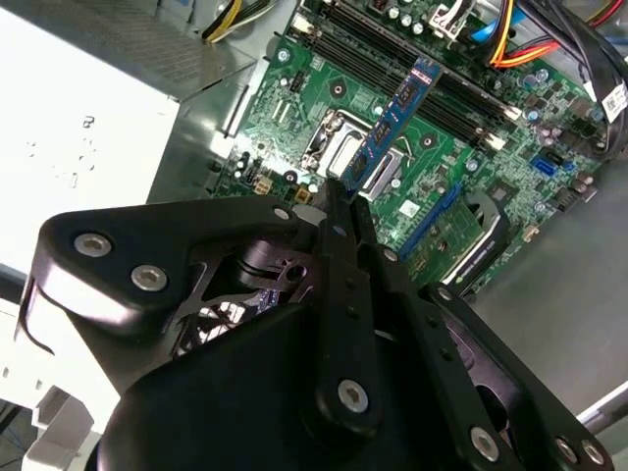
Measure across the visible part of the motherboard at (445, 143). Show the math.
Actual size ~ 24.5 cm
Opposite edges: (268, 68), (577, 200)
Size in pixels = sqrt((577 - 268)**2 + (200 - 68)**2) = 336 px
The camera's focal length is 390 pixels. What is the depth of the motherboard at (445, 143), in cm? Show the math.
Depth = focal length * actual size / size in pixels = 390 * 24.5 / 336 = 28.4 cm
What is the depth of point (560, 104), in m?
0.263
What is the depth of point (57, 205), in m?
0.166
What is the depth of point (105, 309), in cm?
6.8
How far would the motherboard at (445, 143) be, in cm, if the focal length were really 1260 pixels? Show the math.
Depth = focal length * actual size / size in pixels = 1260 * 24.5 / 336 = 91.9 cm
